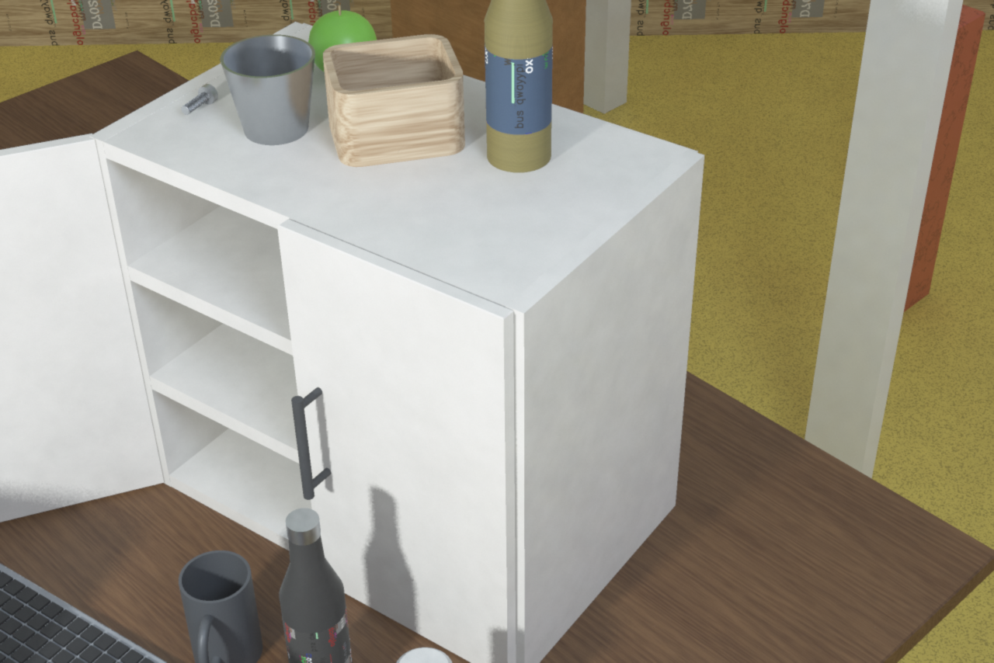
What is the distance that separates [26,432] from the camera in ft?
5.223

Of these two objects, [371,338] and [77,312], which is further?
[77,312]

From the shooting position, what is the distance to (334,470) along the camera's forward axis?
4.758ft

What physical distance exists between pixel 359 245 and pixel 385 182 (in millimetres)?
104

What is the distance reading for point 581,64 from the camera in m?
2.975

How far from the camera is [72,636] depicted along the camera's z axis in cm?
149.8

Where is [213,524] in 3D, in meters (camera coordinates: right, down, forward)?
(-0.312, 0.213, 1.647)

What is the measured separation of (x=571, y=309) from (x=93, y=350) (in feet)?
1.871

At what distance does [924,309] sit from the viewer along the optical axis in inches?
116.57

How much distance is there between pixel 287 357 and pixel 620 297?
44.2 cm

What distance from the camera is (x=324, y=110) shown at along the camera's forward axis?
1464 mm

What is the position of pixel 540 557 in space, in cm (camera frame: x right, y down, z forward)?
(4.0, 21.2, 139.6)

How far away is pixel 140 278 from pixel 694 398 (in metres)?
0.684

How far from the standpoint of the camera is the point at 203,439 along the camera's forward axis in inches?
67.48

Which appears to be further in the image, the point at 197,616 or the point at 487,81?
the point at 197,616

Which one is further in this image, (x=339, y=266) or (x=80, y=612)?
(x=80, y=612)

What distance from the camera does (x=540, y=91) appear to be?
1325 millimetres
